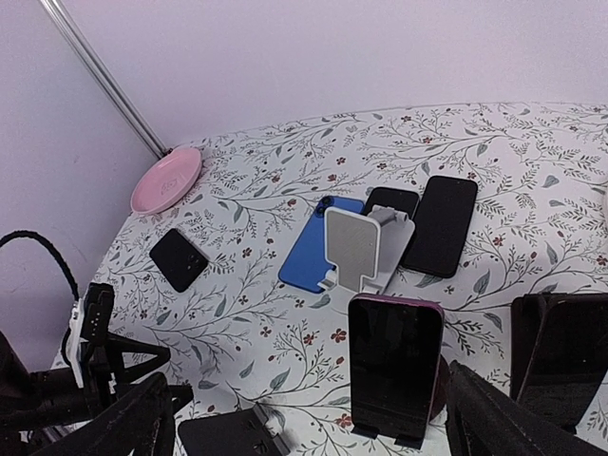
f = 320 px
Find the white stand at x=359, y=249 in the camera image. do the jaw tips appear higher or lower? In the camera image, the jaw tips appear lower than the white stand at x=359, y=249.
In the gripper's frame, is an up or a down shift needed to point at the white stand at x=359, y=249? The gripper should go down.
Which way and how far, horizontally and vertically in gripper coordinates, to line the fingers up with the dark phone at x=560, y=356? It's 181mm right and 68mm down.
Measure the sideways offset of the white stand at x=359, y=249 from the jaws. It comes to 54mm right.
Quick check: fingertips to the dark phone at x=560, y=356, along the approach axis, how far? 49mm ahead.
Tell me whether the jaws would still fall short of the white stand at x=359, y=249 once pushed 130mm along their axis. yep
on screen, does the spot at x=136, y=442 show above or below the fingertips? In the shot, the spot at x=136, y=442 is below the fingertips.
